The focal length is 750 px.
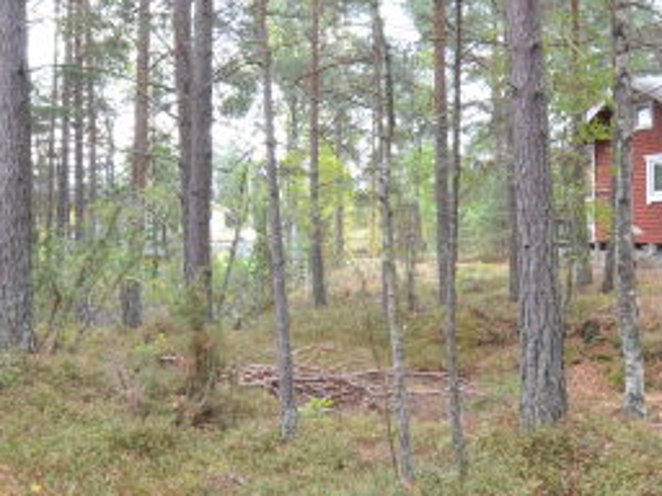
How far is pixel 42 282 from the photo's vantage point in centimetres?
898

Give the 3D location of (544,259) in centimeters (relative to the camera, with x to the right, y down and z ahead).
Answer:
(179, 9, 629)

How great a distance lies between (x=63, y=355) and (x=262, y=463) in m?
3.52

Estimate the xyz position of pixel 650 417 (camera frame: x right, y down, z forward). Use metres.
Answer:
(3.31, 1.75, 7.84)

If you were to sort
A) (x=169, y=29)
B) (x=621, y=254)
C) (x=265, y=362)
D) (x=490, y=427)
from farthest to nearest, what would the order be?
(x=169, y=29) > (x=265, y=362) > (x=621, y=254) > (x=490, y=427)

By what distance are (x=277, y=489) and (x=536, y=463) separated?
6.59ft

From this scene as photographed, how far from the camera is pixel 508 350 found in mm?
11028

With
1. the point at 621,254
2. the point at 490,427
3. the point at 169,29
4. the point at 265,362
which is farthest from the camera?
the point at 169,29

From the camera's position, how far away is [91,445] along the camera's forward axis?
6334mm

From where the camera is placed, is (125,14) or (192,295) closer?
(192,295)

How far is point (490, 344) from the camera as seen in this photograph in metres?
11.3

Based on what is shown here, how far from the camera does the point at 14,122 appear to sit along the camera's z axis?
819 centimetres

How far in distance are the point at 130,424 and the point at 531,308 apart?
3640 mm

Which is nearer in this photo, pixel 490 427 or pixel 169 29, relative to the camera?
pixel 490 427

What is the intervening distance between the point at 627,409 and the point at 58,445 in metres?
5.56

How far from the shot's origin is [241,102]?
1449cm

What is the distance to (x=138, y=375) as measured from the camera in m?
7.77

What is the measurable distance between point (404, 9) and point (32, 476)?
462 inches

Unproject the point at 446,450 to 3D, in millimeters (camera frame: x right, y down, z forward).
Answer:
(940, 1659, 6198)

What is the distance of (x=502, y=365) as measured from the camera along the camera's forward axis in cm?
1041

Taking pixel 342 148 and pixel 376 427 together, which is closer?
pixel 376 427

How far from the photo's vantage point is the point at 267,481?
18.6 feet

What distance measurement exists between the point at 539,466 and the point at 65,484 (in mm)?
3682
